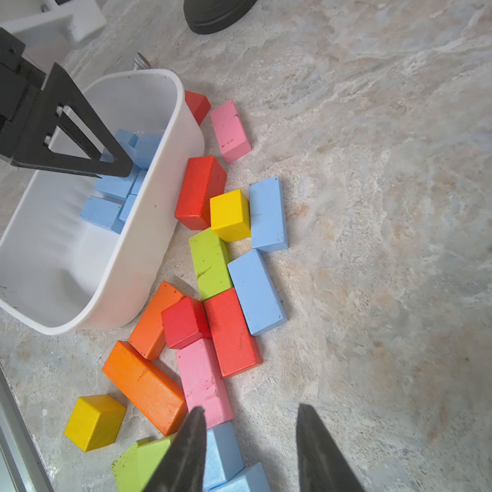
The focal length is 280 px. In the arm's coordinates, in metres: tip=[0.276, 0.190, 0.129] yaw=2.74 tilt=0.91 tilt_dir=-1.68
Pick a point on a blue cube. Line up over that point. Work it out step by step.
Blue cube: pixel (224, 447)
Where the gripper would land: (311, 401)
Gap right in the image ≈ -0.057 m
Gap up in the image ≈ -0.027 m
Image right, in the arm's axes = (cos(yaw), sin(yaw)) = (cos(2.74), sin(2.74)) = (-0.920, 0.391)
Image up, in the arm's axes = (-sin(yaw), cos(yaw)) = (-0.391, -0.920)
Move = gap right · image right + gap up · image up = -0.057 · (-0.920, 0.391) + (-0.027) · (-0.391, -0.920) = (0.063, 0.003) m
Goal = tip + move = (0.276, 0.190) + (0.063, 0.003) = (0.339, 0.193) m
Distance to move = √(0.063² + 0.003²) = 0.063 m
Already lined up (within 0.02 m)? 0.063 ≥ 0.02, so no
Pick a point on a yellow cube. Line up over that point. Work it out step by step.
Yellow cube: pixel (231, 215)
Where the gripper would land: (311, 401)
Gap right in the image ≈ -0.051 m
Gap up in the image ≈ 0.134 m
Image right, in the arm's axes = (cos(yaw), sin(yaw)) = (cos(2.74), sin(2.74)) = (-0.920, 0.391)
Image up, in the arm's axes = (-sin(yaw), cos(yaw)) = (-0.391, -0.920)
Move = gap right · image right + gap up · image up = -0.051 · (-0.920, 0.391) + 0.134 · (-0.391, -0.920) = (-0.005, -0.143) m
Goal = tip + move = (0.276, 0.190) + (-0.005, -0.143) = (0.271, 0.047) m
Distance to move = √((-0.005)² + (-0.143)²) = 0.143 m
Already lined up (within 0.02 m)? 0.143 ≥ 0.02, so no
